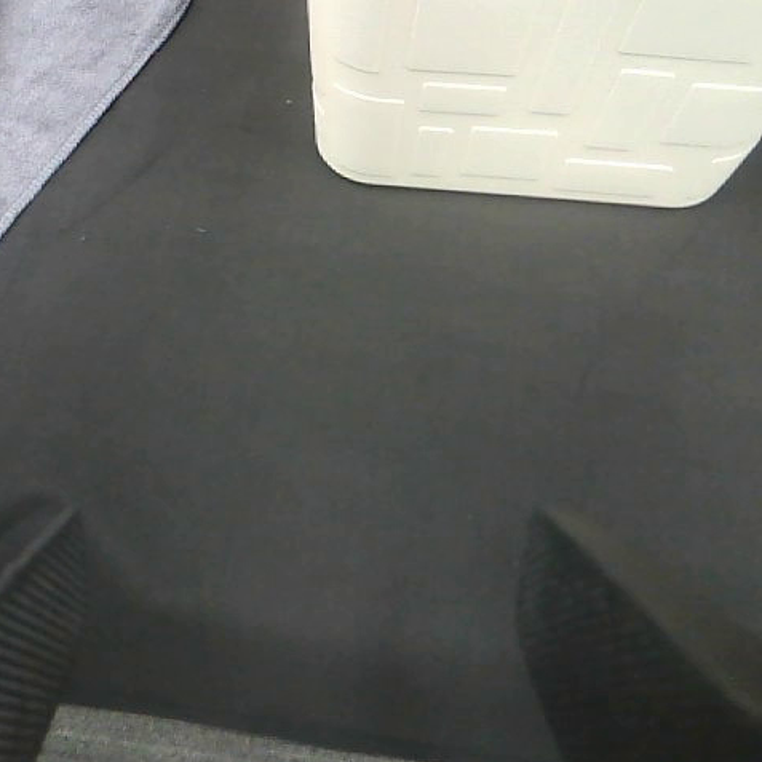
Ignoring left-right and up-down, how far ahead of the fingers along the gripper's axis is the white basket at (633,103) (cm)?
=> 26.7 cm along the approach axis.
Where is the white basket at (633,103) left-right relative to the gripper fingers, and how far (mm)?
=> For the white basket at (633,103): 151 mm to the right.
